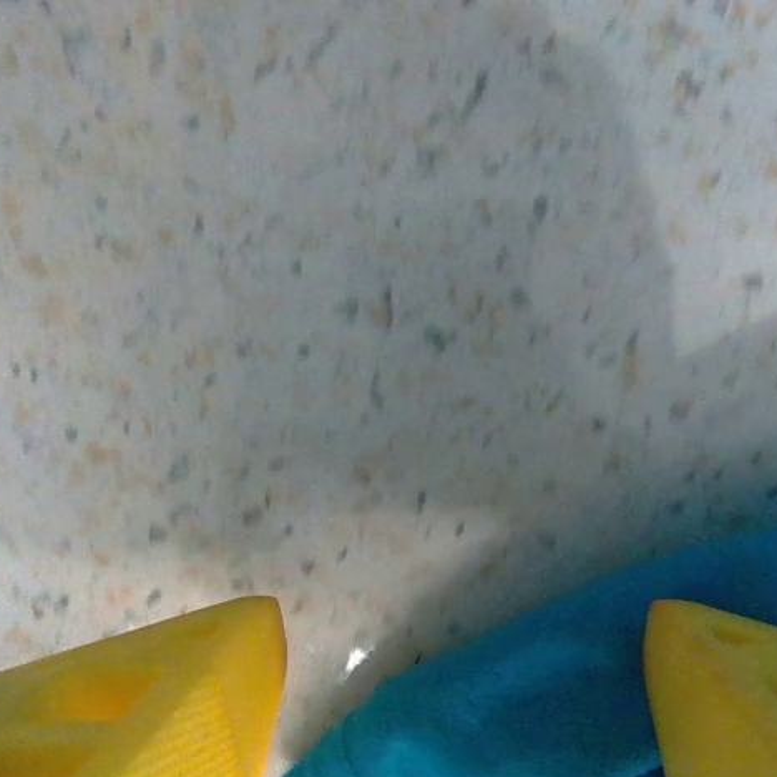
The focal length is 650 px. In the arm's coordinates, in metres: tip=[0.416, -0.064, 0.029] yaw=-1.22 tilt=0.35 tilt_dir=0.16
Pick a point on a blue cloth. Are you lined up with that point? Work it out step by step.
Blue cloth: at (537, 709)
Where the gripper would land: (462, 635)
Gap right in the picture ~ 0.010 m
Gap up in the picture ~ -0.008 m
Picture right, in the arm's axes = (cos(yaw), sin(yaw)) = (cos(-1.22), sin(-1.22)) = (0.344, -0.939)
Picture up, in the arm's axes = (-sin(yaw), cos(yaw)) = (0.939, 0.344)
Move = gap right * picture right + gap up * picture up = 0.010 * (0.344, -0.939) + (-0.008) * (0.939, 0.344) = (-0.004, -0.012) m
New position = tip + move = (0.416, -0.064) + (-0.004, -0.012) = (0.412, -0.076) m
Length of the move = sqrt((-0.004)**2 + (-0.012)**2) = 0.013 m
Lined up (within 0.02 m)? 0.013 < 0.02, so yes
